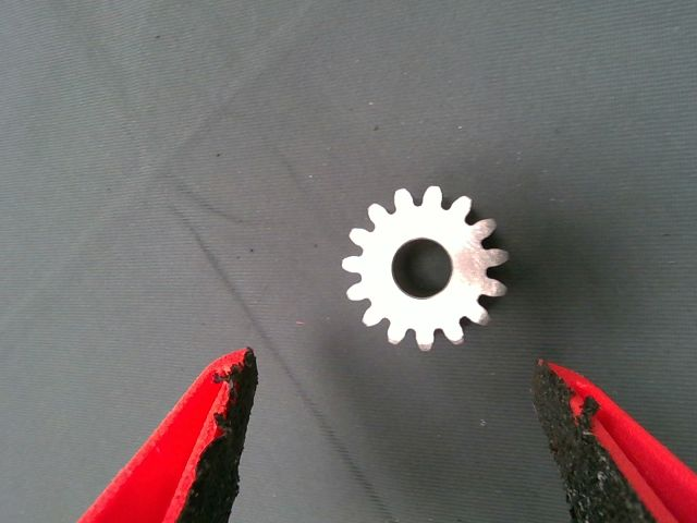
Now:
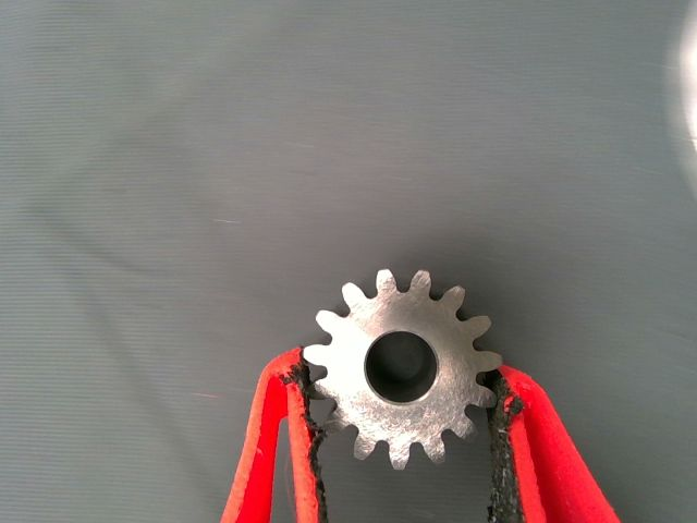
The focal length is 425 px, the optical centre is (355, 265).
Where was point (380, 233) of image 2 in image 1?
[442, 181]
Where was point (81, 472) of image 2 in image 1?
hidden
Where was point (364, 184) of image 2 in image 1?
[426, 136]
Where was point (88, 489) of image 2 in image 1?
hidden
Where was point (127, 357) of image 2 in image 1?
[235, 293]
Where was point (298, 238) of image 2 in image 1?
[369, 188]
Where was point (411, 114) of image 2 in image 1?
[470, 65]
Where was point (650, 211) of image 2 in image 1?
out of view
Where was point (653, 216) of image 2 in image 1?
out of view
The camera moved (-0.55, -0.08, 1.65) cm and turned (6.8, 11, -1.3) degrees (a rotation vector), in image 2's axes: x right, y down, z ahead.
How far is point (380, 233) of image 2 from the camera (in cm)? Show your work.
Same point in image 1: (442, 181)
Lens distortion: small
Without the rotation = (442, 181) rotated by (-6.8, -11, 1.3) degrees = (360, 235)
Parallax in x = 360 - 380 = -20 px
Pixels from centre = 360 - 355 = 5 px
Depth = (focal length × move right - pixels from centre × move ahead) / parallax = (425 × (-0.55) - 5 × 1.65) / (-20) = (-233.75 - 8.25) / (-20) = -242 / (-20) = 12.1 cm
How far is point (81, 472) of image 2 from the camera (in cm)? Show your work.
Same point in image 1: hidden, so can't triangulate
Estimated depth ≈ 11.6 cm
